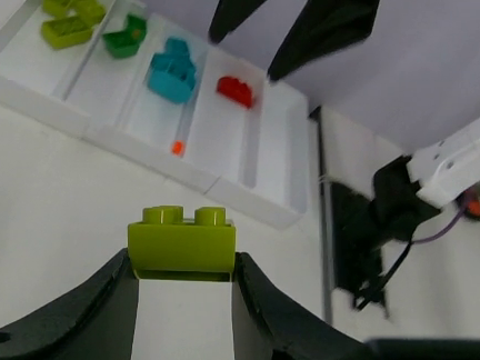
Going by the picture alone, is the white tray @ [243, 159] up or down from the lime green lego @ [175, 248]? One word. up
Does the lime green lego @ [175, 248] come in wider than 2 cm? yes
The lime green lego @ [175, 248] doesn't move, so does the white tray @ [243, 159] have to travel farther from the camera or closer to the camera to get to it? closer
